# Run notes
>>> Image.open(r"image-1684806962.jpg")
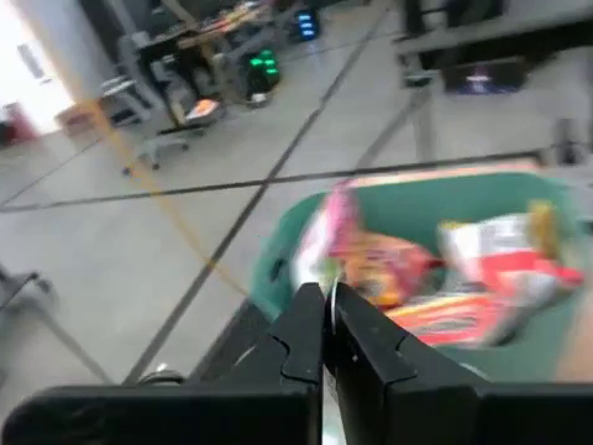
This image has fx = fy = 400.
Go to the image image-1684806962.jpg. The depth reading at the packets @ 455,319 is 0.28 m.
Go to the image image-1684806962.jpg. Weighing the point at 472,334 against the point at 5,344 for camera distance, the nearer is the point at 472,334.
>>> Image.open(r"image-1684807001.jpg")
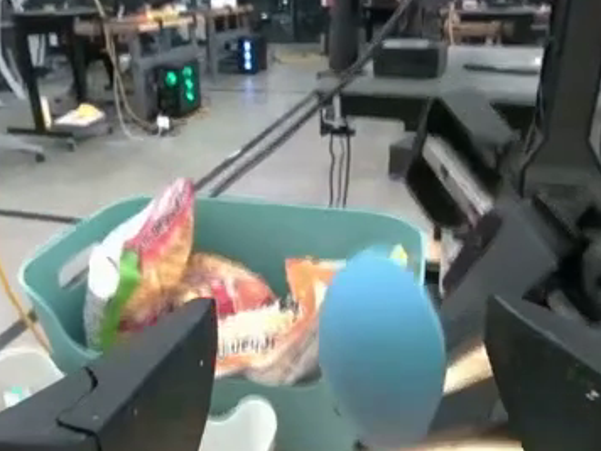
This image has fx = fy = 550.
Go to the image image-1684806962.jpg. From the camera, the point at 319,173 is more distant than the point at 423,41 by 1.83 m.
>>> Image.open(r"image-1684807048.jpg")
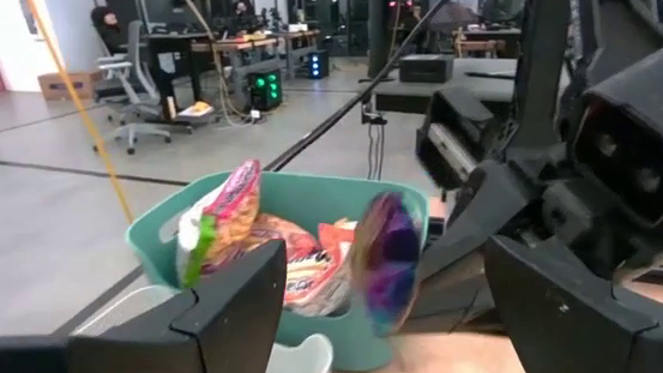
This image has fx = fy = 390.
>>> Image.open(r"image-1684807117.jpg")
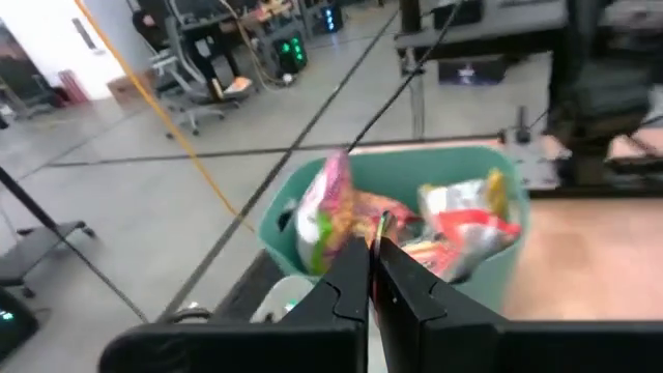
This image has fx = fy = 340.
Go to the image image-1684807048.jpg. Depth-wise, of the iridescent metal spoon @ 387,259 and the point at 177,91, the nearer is the iridescent metal spoon @ 387,259.
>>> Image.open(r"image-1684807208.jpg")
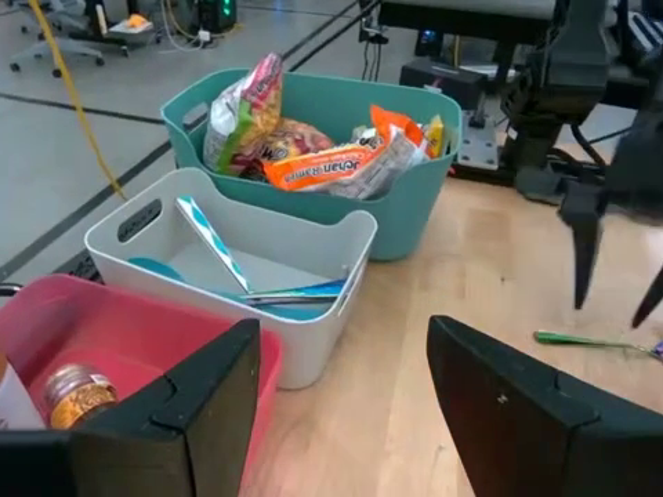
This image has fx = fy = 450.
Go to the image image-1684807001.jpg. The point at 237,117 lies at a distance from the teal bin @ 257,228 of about 4.28 m.
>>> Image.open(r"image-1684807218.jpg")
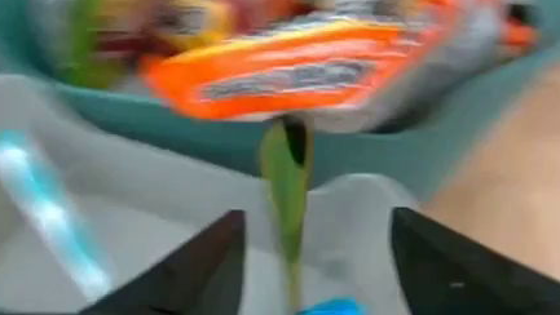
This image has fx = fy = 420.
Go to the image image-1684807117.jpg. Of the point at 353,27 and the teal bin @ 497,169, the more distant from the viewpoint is the point at 353,27.
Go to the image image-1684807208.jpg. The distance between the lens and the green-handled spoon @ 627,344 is 0.38 m.
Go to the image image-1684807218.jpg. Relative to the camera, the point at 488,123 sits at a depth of 0.17 m.
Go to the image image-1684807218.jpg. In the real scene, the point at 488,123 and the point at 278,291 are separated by 0.12 m, point to point.
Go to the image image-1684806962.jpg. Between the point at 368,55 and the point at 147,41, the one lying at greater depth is the point at 368,55.
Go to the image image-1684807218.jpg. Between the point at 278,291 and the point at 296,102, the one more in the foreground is the point at 296,102.
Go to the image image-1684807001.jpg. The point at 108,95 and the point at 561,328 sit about 4.79 m from each other.
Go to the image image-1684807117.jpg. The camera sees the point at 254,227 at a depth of 2.01 m.
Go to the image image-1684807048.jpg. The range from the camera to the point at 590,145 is 0.15 m.
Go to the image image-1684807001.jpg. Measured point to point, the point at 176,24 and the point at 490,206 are 5.05 m apart.
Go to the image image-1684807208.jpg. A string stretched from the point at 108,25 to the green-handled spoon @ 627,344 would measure 4.45 m.
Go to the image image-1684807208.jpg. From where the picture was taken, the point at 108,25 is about 3.72 m away.
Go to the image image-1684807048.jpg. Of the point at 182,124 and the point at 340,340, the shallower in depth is the point at 340,340.
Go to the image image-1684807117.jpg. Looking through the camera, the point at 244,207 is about 2.24 m away.
